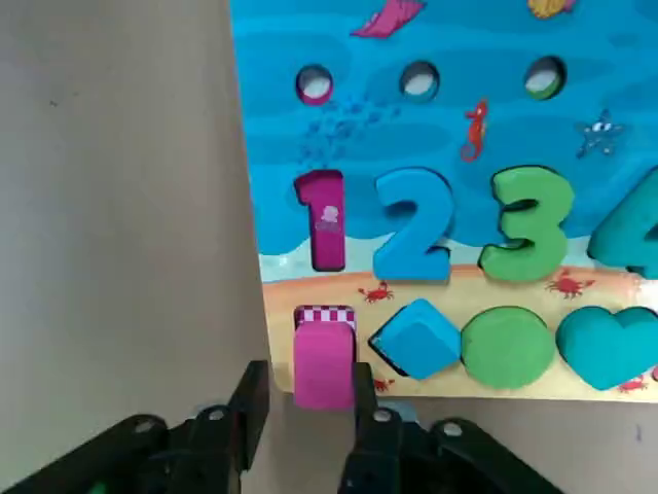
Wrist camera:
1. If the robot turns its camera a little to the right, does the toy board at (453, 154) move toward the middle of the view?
Yes
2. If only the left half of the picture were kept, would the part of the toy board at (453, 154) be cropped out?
Yes
